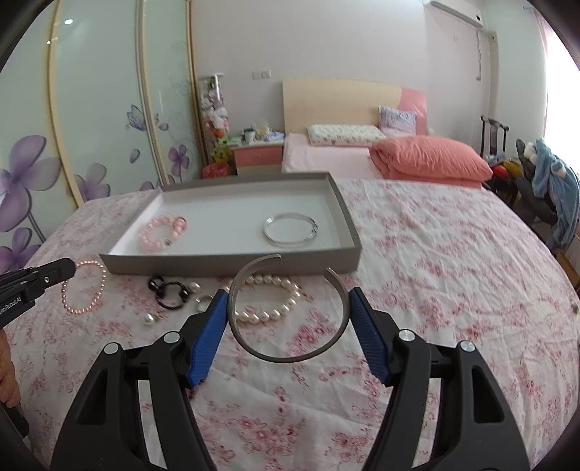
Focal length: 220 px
[request] What depth does the camera see the spot at pixel (442, 331) at? Answer in a sentence.
[reply] The depth at the spot at pixel (442, 331) is 157 mm.
[request] What depth does the camera see the spot at pixel (404, 162) at? Answer in a sentence.
[reply] The depth at the spot at pixel (404, 162) is 975 mm.
[request] What depth does the camera see the spot at pixel (437, 262) at? Answer in a sentence.
[reply] The depth at the spot at pixel (437, 262) is 229 mm.
[request] What depth does the camera see the spot at pixel (183, 96) at? Answer in a sentence.
[reply] The depth at the spot at pixel (183, 96) is 1603 mm.
[request] What depth does the camera see the spot at pixel (144, 104) at? Answer in a sentence.
[reply] The depth at the spot at pixel (144, 104) is 1107 mm.
[request] What depth does the camera see the spot at pixel (226, 220) at? Answer in a sentence.
[reply] The depth at the spot at pixel (226, 220) is 323 mm.
